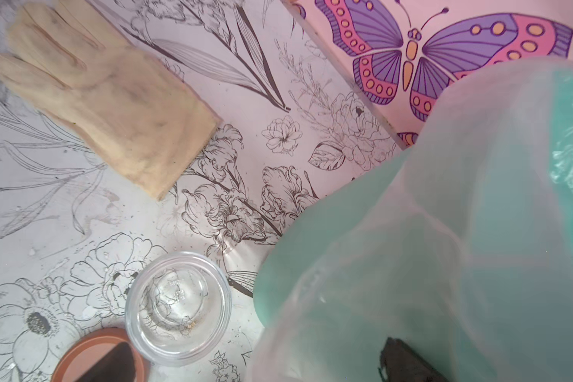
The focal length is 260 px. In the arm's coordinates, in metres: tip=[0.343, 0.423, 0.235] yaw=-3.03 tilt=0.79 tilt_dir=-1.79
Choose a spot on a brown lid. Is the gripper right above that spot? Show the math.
Brown lid: pixel (98, 342)
Going straight down, the gripper lands at: (211, 318)
Gap right in the image ≈ -0.096 m
Gap up in the image ≈ -0.027 m
Image right, in the arm's axes = (cos(yaw), sin(yaw)) = (cos(-3.03), sin(-3.03)) = (-0.994, -0.111)
Image up, in the arm's axes = (-sin(yaw), cos(yaw)) = (0.111, -0.994)
Move = gap right * image right + gap up * image up = -0.096 * (-0.994, -0.111) + (-0.027) * (0.111, -0.994) = (0.092, 0.037) m
Goal = tip + move = (0.343, 0.423) + (0.092, 0.037) = (0.435, 0.460) m
Distance to move = sqrt(0.092^2 + 0.037^2) = 0.099 m
Lined up (within 0.02 m)? 0.099 >= 0.02, so no
